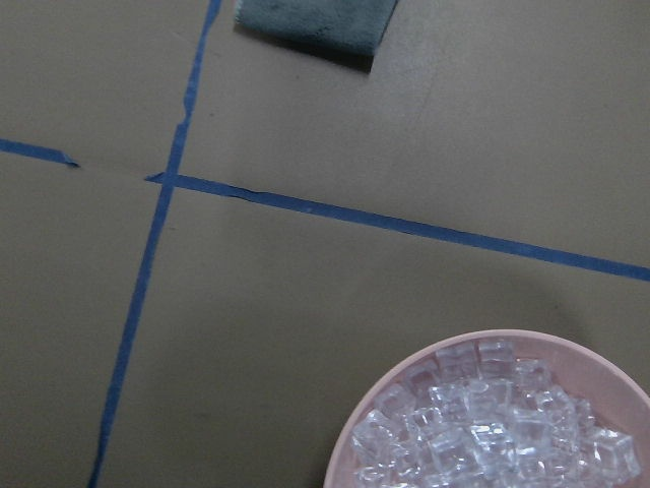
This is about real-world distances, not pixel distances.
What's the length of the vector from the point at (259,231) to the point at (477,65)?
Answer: 22.0 cm or so.
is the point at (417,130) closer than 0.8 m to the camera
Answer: Yes
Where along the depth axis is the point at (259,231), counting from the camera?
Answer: 36.8 cm or so.
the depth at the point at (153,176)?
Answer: Approximately 37.4 cm.
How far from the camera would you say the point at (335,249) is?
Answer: About 36.6 cm.
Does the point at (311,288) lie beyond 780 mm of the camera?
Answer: No
